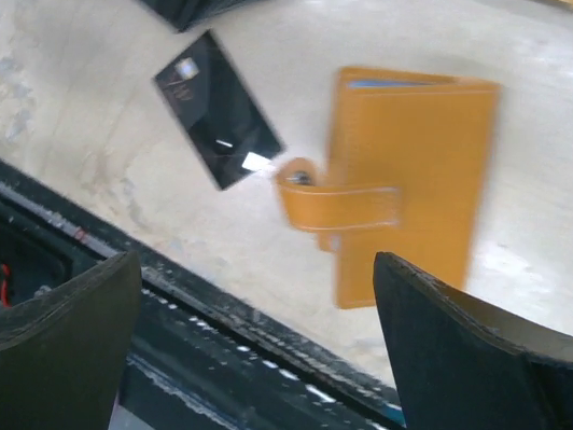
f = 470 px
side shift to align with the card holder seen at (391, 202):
Right: 6.0 centimeters
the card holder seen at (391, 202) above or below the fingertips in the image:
Above
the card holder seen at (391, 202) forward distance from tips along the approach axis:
5.6 centimeters
